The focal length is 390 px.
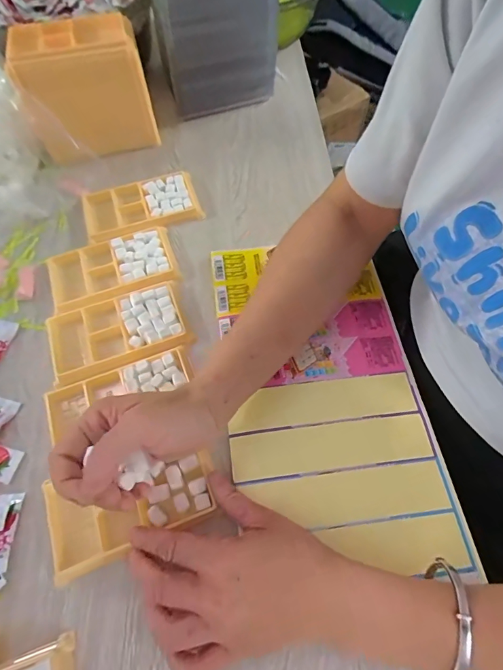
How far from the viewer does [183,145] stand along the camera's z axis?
1.758 feet

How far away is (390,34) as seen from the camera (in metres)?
1.291

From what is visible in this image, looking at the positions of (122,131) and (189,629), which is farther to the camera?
(122,131)

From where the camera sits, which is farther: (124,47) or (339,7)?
(339,7)

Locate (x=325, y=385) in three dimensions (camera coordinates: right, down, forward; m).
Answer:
(0.067, 0.046, 0.359)

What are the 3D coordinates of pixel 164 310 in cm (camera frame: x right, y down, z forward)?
(-8.9, -2.5, 39.9)

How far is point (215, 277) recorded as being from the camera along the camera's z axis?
16.55 inches

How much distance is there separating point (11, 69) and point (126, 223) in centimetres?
19.3

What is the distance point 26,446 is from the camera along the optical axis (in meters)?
0.349

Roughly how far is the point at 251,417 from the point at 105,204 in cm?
33.3

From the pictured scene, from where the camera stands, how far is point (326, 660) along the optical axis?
0.268 metres

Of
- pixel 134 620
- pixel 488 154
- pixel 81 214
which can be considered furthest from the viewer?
pixel 81 214

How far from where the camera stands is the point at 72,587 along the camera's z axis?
0.298 metres

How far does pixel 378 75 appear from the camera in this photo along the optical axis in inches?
48.78

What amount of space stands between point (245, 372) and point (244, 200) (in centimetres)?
26.3

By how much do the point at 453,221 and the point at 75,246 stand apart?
42.8cm

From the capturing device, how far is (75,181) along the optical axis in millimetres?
489

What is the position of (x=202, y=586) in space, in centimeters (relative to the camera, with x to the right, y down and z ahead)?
(-3.2, 16.5, 25.8)

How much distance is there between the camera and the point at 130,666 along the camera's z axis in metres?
0.276

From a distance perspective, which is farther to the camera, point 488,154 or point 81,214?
point 81,214

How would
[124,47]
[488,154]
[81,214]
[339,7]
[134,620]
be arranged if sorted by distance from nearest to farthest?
[488,154]
[134,620]
[124,47]
[81,214]
[339,7]

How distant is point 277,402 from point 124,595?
7.40 inches

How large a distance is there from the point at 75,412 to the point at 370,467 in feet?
0.860
